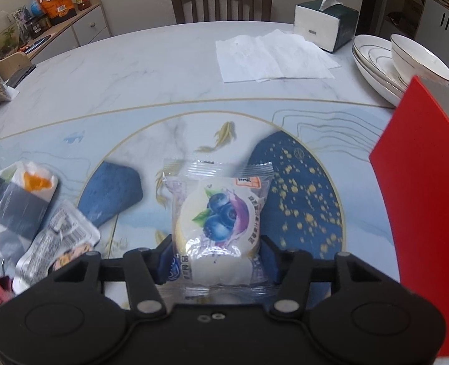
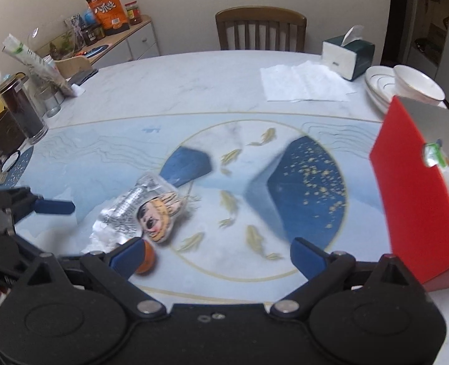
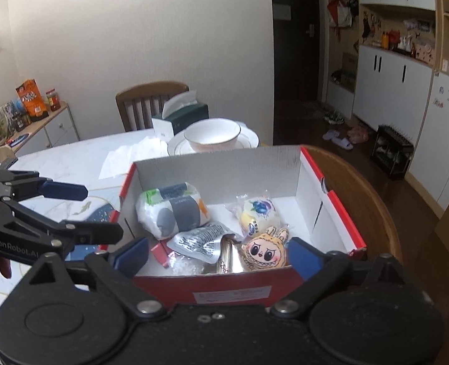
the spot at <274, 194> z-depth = 42.1 centimetres.
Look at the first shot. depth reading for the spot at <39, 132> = 27.2 centimetres.
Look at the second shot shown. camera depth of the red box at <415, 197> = 17.7 centimetres.
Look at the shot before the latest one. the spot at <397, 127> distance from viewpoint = 21.4 centimetres.
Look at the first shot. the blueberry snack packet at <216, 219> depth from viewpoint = 12.5 centimetres.
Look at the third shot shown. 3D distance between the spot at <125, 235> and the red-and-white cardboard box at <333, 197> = 27.2 centimetres.
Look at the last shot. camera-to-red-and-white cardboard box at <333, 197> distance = 26.7 centimetres.
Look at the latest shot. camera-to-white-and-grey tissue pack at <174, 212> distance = 31.6 centimetres.
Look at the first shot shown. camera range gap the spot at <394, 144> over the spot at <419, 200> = 3.2 centimetres.
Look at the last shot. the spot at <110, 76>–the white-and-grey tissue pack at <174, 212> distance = 122.5 centimetres.
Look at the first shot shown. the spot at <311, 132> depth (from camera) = 23.8 centimetres.
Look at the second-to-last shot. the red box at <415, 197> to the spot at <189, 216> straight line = 25.4 centimetres.
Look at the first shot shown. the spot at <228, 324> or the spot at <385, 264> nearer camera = The spot at <228, 324>.
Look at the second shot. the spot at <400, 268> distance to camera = 6.9 centimetres.
